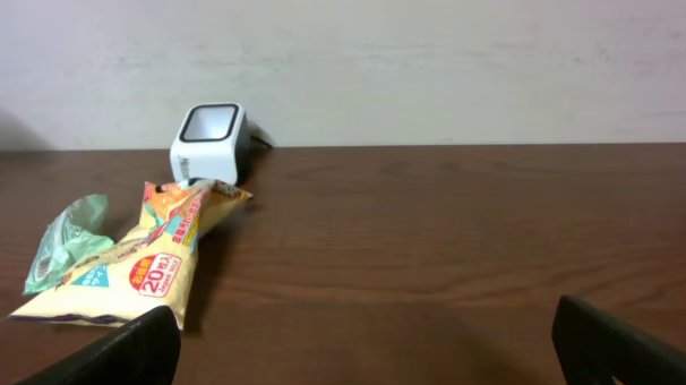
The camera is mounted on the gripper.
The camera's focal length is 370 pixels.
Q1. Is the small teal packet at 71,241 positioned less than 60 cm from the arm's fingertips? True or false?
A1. True.

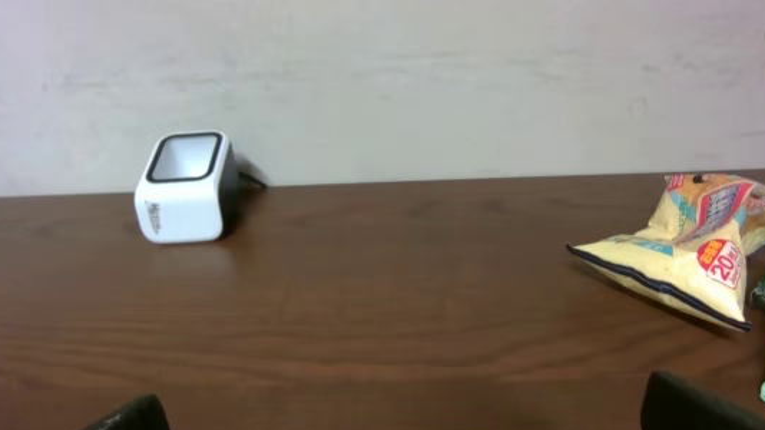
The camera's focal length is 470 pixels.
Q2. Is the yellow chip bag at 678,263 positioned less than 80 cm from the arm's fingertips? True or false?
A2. True.

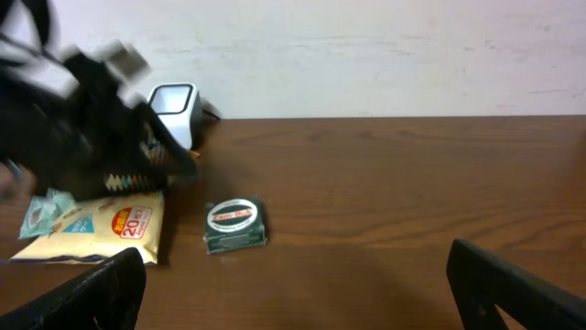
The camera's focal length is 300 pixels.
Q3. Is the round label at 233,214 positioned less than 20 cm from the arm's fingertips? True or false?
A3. False.

